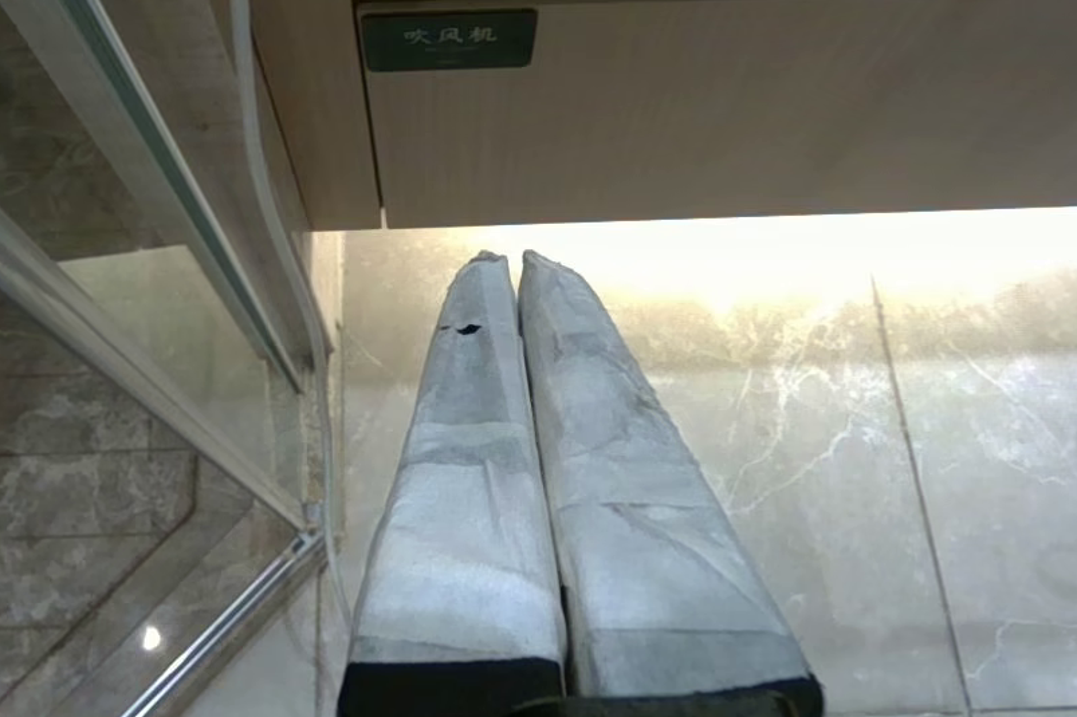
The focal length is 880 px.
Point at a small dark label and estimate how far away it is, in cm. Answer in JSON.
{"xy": [449, 40], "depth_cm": 46.8}
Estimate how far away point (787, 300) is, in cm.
90.7
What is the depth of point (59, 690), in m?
0.76
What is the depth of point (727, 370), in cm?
88.1
